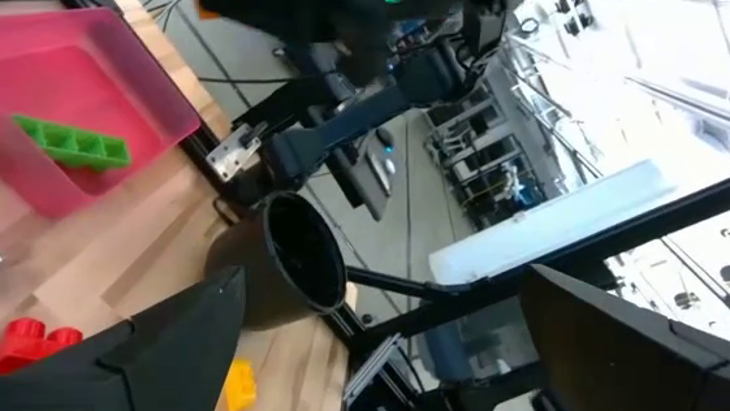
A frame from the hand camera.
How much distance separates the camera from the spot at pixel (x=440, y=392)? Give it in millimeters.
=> Close to 883 millimeters.
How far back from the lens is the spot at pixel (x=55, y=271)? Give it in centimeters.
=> Its depth is about 38.4 centimeters.
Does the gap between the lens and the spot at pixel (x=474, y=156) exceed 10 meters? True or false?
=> false
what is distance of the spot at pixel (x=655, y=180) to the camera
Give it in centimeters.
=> Maybe 375.2 centimeters.
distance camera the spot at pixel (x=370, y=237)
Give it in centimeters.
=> I'd say 362.2 centimeters.
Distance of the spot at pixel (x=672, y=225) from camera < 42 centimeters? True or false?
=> false
